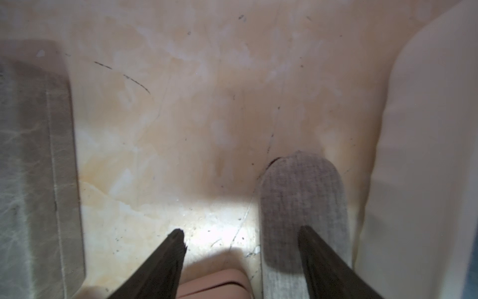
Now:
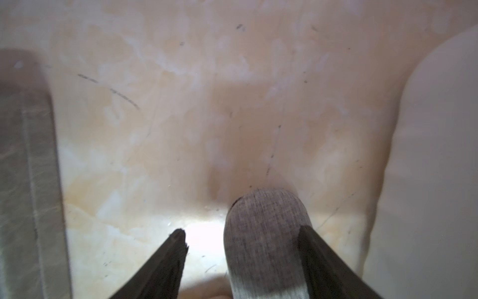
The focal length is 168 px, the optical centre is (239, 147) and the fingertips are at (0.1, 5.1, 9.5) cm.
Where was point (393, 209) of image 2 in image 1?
[386, 180]
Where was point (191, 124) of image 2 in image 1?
[197, 107]
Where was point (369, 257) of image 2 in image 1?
[364, 228]
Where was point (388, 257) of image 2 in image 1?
[383, 224]
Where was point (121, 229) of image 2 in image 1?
[132, 205]
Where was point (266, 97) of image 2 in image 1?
[265, 80]
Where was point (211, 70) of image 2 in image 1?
[216, 57]
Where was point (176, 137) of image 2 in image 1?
[183, 119]
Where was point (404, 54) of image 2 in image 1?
[391, 40]
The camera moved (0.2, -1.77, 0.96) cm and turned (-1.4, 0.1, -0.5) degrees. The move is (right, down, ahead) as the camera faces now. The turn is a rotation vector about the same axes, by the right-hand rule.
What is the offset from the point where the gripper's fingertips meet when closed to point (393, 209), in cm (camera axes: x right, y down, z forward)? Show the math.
Same point in image 1: (386, 180)
Lens distortion: small
With the camera's turn undone = (386, 180) rotated by (1.4, -0.1, 0.5) degrees = (385, 177)
Shift in y = 177 - 209 = -32 px
Pixels from centre = 177 - 147 = 30 px
Depth = (focal length * move down - pixels from centre * move ahead) / shift = (168 * (-1.77) - 30 * 0.96) / (-32) = (-297.36 - 28.8) / (-32) = -326.16 / (-32) = 10.2 cm
Right of the camera ~ 9.4 cm
Down from the camera ~ 3.5 cm
From the fingertips = (right, down, depth) - fingertips = (9.4, 3.5, 10.2) - (0.1, 5.1, 9.5) = (9.3, -1.6, 0.7) cm
Is that point where the fingertips would close? no
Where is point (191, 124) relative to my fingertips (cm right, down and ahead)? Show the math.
Same point in image 1: (197, 107)
Lens distortion: small
With the camera's turn undone = (197, 107) rotated by (1.4, -0.1, 0.5) degrees = (197, 102)
Shift in y = 102 - 124 = -22 px
Pixels from centre = 102 - 147 = -45 px
Depth = (focal length * move down - pixels from centre * move ahead) / shift = (168 * (-1.77) - (-45) * 0.96) / (-22) = (-297.36 - (-43.2)) / (-22) = -254.16 / (-22) = 11.6 cm
Right of the camera = (x - centre x) * depth / focal length = (191 - 239) * 11.6 / 168 = -3.3 cm
Down from the camera = (y - centre y) * depth / focal length = (124 - 147) * 11.6 / 168 = -1.6 cm
From the fingertips = (right, down, depth) - fingertips = (-3.3, -1.6, 11.6) - (0.1, 5.1, 9.5) = (-3.4, -6.7, 2.1) cm
Is that point where the fingertips would close? no
